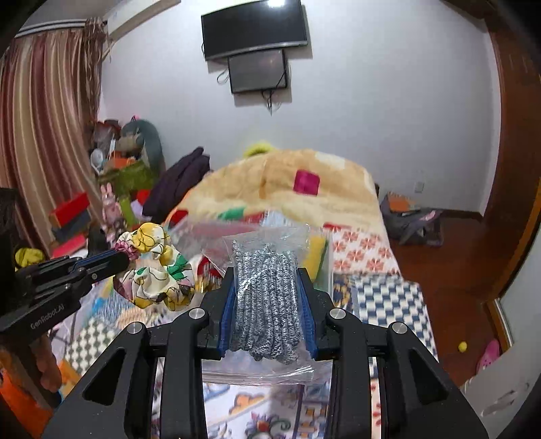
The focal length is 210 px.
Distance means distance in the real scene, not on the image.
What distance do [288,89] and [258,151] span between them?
513mm

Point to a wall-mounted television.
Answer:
[254,26]

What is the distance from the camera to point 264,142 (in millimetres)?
1457

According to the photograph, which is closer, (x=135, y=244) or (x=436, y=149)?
(x=135, y=244)

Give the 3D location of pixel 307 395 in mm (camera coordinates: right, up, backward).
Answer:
(48, -187, -167)

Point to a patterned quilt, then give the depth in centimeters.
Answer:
(388, 297), 27.1 centimeters

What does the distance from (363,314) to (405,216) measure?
1.150 metres

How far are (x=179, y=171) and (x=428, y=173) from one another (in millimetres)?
1732

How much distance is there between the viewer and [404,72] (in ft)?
2.965

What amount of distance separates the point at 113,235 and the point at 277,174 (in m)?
0.875

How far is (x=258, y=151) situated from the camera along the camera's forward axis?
147.1 centimetres

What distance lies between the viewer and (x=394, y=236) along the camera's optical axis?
1.192 meters

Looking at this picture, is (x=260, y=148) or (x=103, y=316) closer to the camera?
(x=103, y=316)

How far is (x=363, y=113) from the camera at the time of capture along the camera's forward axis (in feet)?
3.845

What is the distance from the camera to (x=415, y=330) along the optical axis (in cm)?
21.0

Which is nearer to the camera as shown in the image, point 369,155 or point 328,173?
point 328,173

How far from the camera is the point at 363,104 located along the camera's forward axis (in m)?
1.135

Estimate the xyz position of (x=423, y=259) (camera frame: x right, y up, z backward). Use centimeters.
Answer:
(99.0, -21.9, -100.7)

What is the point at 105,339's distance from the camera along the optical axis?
212 mm
